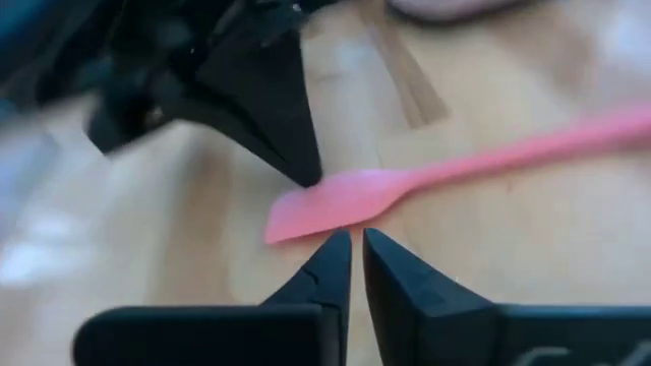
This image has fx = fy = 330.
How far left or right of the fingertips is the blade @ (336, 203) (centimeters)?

left: 0.6 cm

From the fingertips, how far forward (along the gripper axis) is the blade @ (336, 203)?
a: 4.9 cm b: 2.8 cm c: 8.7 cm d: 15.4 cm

a

